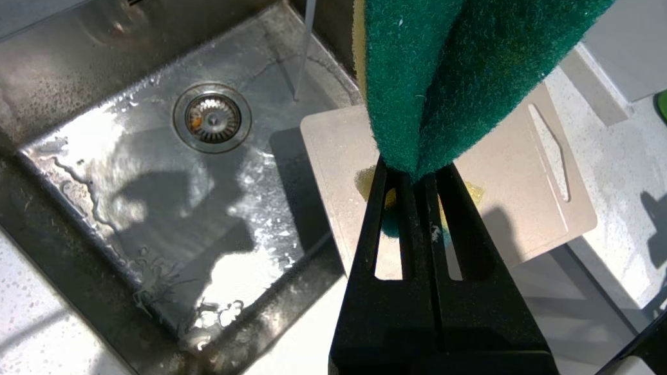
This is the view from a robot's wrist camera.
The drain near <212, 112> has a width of eleven centimetres.
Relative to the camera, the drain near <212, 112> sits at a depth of sixty-five centimetres.
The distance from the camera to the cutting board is fifty-seven centimetres.
